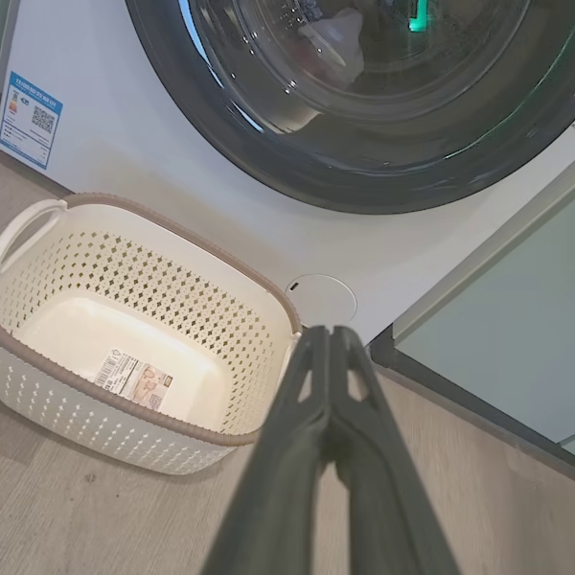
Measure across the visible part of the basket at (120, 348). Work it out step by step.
True size ≈ 25.1 cm
Edge pixels: (74, 441), (180, 228)
Apparent size = √((180 − 74)² + (441 − 228)²) = 238 px
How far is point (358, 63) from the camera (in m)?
0.505
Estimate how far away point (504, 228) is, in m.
0.613
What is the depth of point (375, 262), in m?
0.656
